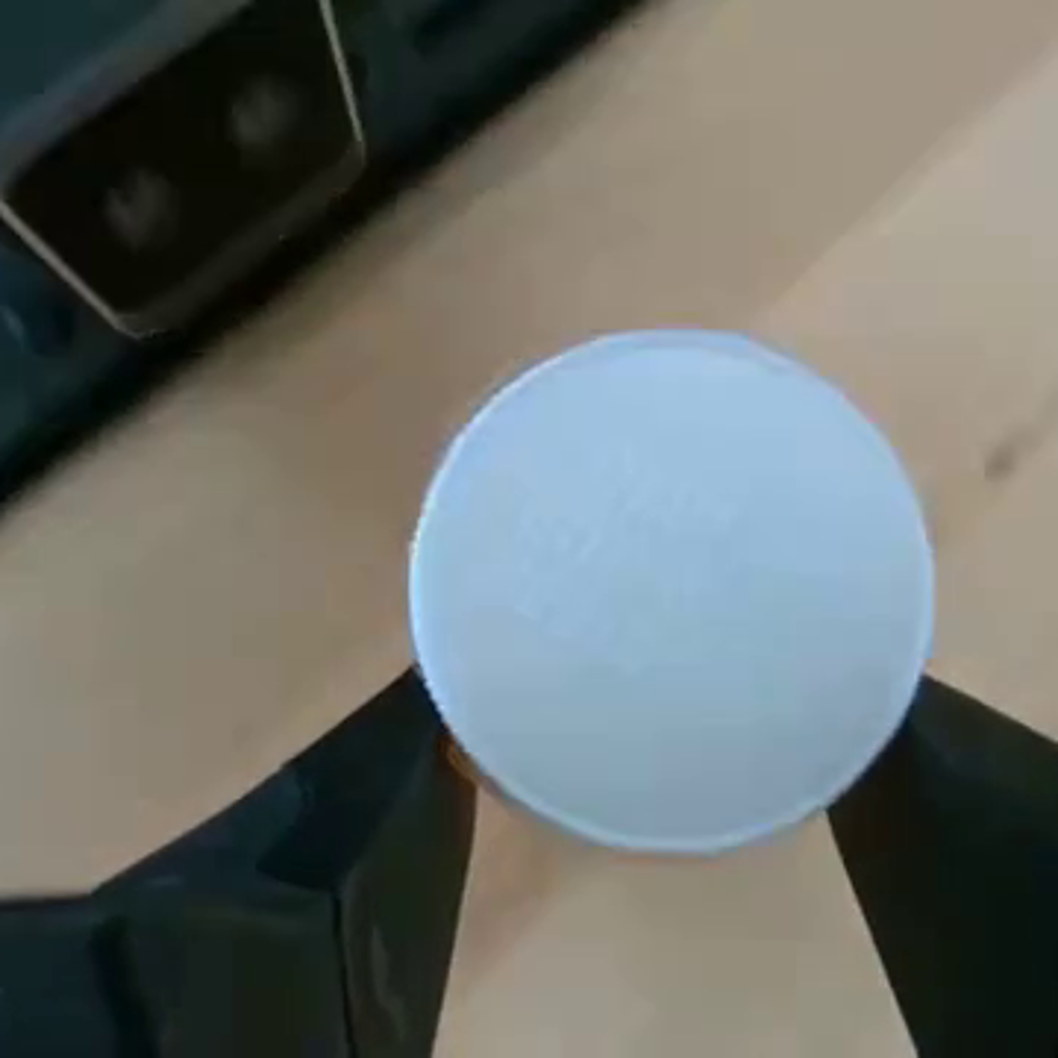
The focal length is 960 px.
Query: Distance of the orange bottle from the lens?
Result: The depth is 81mm.
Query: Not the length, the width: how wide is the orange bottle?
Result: It's about 44mm across.
